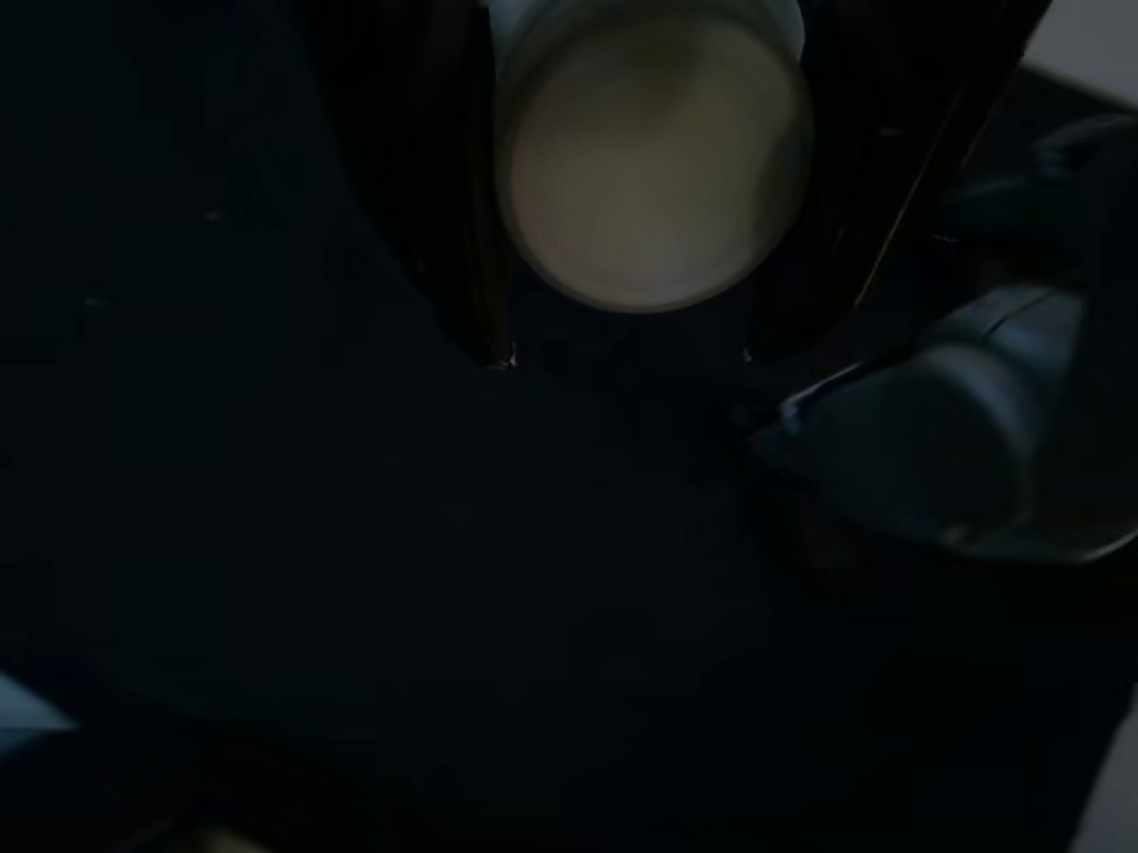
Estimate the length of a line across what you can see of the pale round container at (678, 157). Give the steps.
Physical size ≈ 3.4 cm
Edges: (495, 157), (809, 157)
Size in pixels = 809 - 495 = 314 px
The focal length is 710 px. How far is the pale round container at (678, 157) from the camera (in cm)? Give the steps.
Distance = focal length × physical size / size in pixels = 710 × 3.4 / 314 = 7.7 cm
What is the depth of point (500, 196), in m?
0.077
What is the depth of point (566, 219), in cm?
7.8
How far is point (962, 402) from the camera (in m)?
0.258
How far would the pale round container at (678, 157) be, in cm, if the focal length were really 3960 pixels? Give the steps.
Distance = focal length × physical size / size in pixels = 3960 × 3.4 / 314 = 42.9 cm
